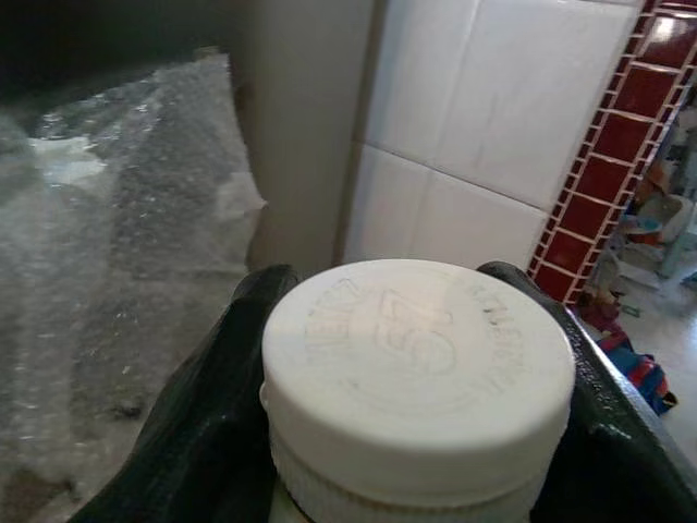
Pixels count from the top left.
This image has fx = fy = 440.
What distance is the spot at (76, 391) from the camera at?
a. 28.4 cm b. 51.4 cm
a
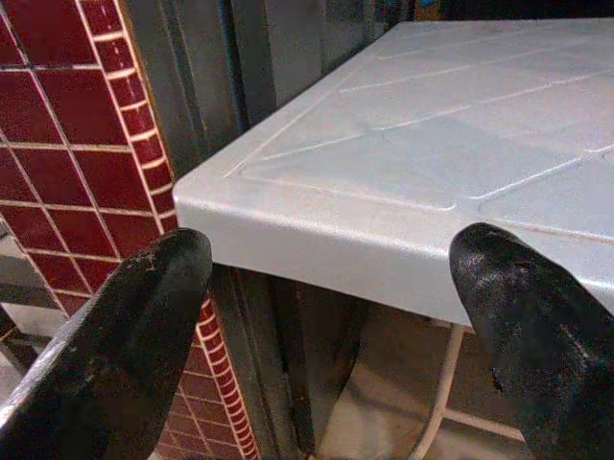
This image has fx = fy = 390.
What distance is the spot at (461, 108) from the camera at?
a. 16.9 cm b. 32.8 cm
b
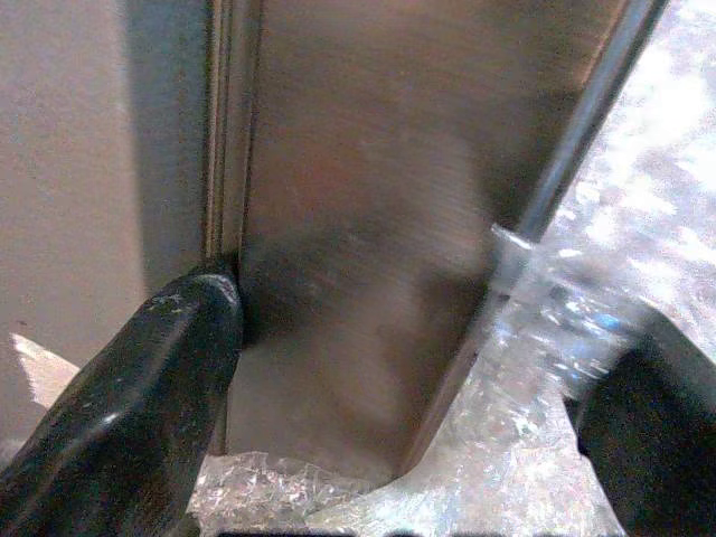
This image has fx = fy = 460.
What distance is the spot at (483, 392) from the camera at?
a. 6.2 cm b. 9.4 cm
b
